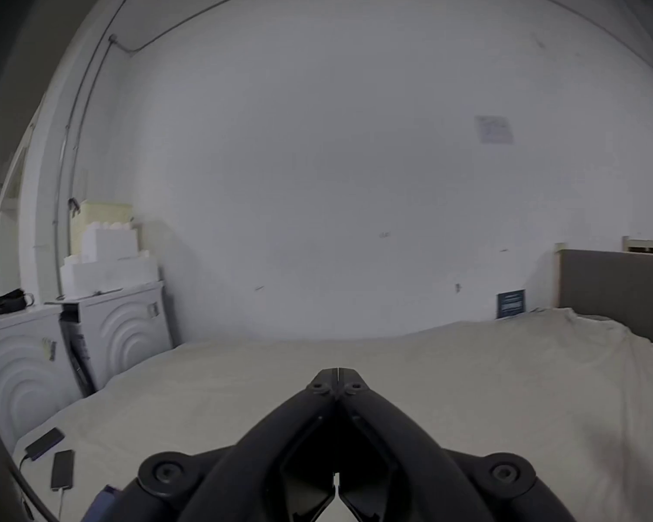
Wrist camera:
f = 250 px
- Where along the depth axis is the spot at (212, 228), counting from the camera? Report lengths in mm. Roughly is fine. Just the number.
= 1253
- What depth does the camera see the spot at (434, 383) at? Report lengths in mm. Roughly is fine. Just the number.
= 598
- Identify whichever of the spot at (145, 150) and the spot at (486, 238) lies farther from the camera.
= spot at (145, 150)
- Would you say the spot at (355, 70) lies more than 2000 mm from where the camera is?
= no
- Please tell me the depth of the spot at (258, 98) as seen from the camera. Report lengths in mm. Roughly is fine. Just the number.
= 1167
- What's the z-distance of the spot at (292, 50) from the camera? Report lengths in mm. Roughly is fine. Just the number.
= 1115
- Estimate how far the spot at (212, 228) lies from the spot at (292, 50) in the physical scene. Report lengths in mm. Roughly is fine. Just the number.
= 1167
